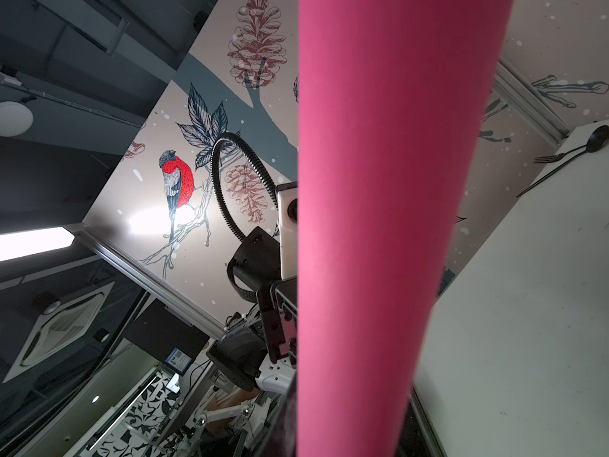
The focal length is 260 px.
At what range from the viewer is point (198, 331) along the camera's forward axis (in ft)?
3.148

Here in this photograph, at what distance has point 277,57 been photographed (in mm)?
716

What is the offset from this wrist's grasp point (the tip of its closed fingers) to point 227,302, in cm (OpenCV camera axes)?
(-24.8, 16.4, 72.8)

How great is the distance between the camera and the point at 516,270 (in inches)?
19.86

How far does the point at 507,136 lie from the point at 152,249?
108.8 cm

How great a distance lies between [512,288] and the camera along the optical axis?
48.9cm

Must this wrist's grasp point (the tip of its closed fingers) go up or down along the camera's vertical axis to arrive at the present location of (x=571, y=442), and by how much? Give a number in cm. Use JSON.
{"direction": "down", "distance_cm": 19.5}

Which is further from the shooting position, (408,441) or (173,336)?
(173,336)

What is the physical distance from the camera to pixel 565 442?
29.4 centimetres

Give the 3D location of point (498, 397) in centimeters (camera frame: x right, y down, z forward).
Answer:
(31.5, 25.6, 39.3)

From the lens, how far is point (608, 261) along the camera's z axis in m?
0.361

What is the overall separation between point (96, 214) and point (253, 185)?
18.74 inches

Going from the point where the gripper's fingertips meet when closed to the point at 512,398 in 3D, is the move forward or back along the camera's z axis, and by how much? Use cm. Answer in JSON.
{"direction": "forward", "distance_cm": 28.2}

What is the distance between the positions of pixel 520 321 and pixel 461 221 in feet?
1.147

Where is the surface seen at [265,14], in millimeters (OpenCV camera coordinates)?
(-104, -542, 703)

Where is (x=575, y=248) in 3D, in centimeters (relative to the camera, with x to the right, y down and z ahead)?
(48.5, 3.4, 42.0)

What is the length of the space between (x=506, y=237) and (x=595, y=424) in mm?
390

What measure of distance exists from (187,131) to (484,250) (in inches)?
34.27

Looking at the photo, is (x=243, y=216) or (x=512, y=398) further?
(x=243, y=216)

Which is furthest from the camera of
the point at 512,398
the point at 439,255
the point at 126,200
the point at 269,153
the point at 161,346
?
the point at 161,346

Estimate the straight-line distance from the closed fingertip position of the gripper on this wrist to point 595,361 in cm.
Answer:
44.6

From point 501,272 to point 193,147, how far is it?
0.851 meters

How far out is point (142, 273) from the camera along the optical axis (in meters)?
0.811

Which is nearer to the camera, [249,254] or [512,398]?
[249,254]

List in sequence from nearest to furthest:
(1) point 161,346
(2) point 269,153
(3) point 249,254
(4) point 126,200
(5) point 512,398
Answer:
(3) point 249,254 < (5) point 512,398 < (2) point 269,153 < (4) point 126,200 < (1) point 161,346

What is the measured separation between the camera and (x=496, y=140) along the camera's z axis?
68.8 cm

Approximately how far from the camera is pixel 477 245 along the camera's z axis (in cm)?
72.9
